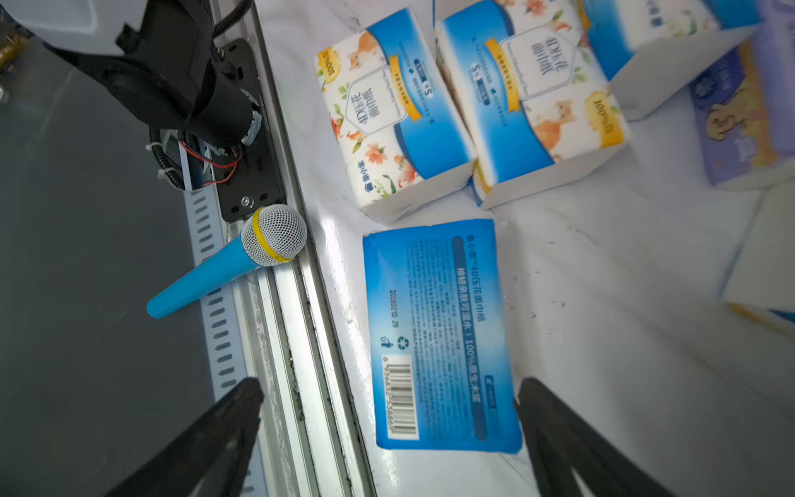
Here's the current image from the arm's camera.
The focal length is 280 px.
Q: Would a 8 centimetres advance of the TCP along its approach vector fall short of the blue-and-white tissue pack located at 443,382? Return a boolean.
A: false
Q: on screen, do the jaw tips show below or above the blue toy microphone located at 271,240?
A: below
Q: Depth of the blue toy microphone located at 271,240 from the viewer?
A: 23.6 centimetres
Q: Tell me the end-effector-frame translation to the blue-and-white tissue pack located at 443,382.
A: right: 3.2 centimetres; down: 6.0 centimetres; forward: 5.2 centimetres
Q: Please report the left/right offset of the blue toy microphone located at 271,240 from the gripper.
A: left: 10.1 centimetres
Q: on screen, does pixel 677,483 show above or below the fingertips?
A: below
